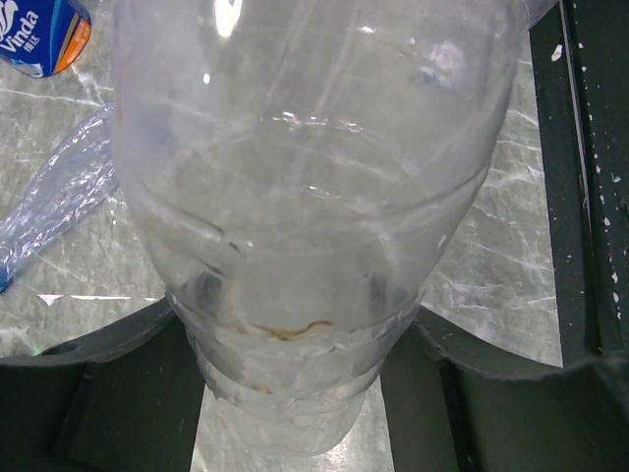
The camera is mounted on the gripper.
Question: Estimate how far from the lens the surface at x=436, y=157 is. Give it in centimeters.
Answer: around 29.0 centimetres

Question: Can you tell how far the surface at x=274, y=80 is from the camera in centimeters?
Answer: around 30.2 centimetres

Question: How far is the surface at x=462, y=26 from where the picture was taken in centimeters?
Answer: around 30.2 centimetres

